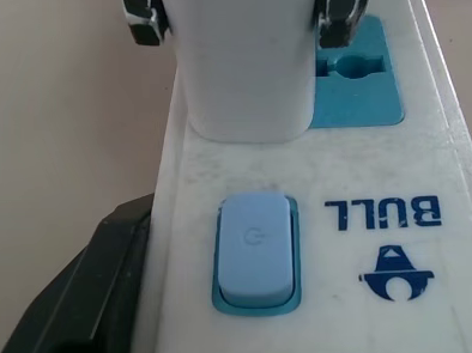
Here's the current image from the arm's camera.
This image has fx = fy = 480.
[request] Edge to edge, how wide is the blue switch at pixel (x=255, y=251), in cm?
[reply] 1.3 centimeters
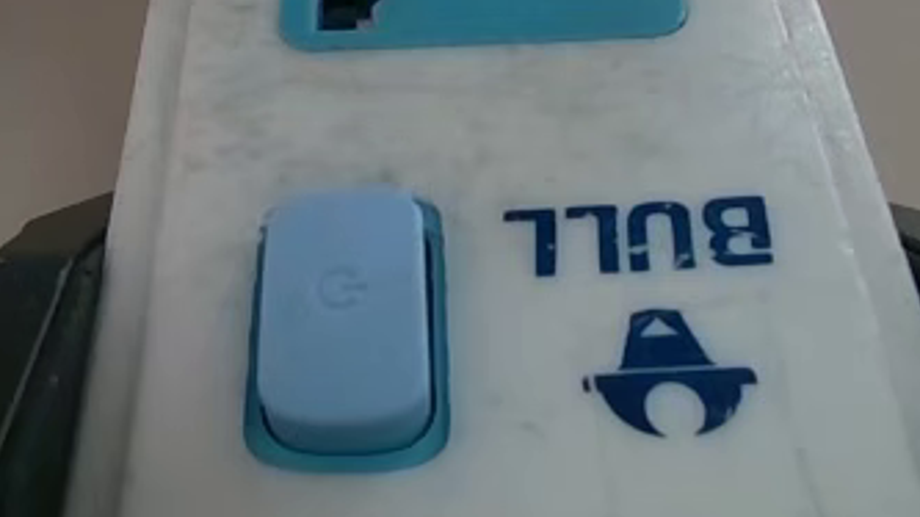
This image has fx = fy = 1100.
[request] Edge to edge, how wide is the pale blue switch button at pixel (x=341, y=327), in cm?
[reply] 1.1 centimeters
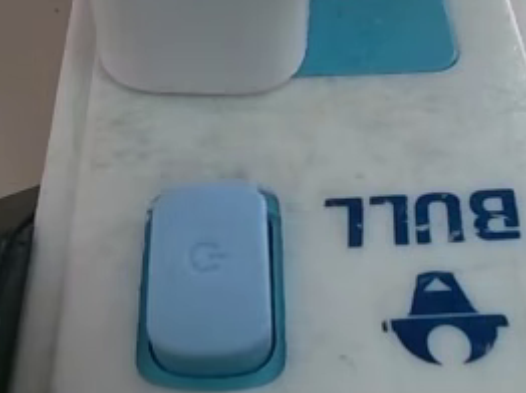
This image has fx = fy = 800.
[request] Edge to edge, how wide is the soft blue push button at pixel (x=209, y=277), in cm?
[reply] 1.3 centimeters
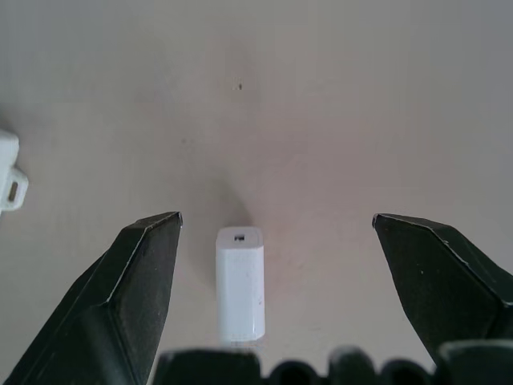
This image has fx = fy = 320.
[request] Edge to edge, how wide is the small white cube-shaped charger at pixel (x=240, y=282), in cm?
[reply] 2.0 centimeters
